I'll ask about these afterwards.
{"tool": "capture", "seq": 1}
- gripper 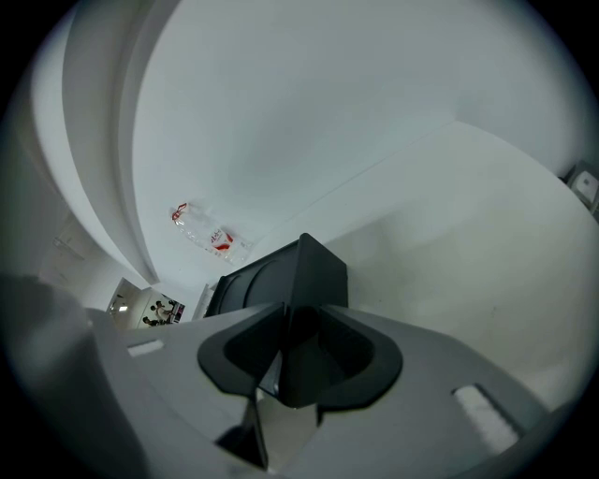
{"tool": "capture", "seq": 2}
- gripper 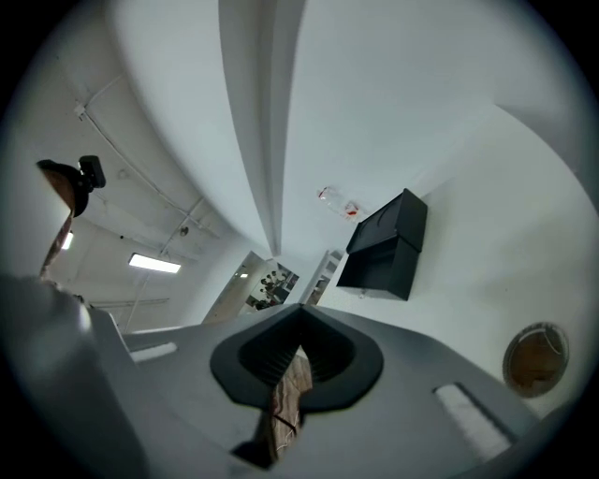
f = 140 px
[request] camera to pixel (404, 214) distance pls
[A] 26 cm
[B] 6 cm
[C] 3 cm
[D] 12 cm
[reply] [A] 26 cm
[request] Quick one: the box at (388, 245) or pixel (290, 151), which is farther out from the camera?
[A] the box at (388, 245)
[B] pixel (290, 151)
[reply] [B] pixel (290, 151)
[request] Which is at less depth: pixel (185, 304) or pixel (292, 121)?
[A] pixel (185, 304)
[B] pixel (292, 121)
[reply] [B] pixel (292, 121)
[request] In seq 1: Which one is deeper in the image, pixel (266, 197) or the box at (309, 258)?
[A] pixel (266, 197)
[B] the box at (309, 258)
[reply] [A] pixel (266, 197)
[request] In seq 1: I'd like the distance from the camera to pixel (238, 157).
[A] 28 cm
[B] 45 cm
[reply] [A] 28 cm
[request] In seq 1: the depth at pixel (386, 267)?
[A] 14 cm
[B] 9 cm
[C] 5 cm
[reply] [A] 14 cm
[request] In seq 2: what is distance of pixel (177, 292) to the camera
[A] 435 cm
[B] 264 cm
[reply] [B] 264 cm
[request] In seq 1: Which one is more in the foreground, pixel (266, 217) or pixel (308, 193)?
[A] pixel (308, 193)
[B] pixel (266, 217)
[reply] [A] pixel (308, 193)
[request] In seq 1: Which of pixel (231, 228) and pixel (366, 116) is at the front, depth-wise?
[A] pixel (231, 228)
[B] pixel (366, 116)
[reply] [B] pixel (366, 116)
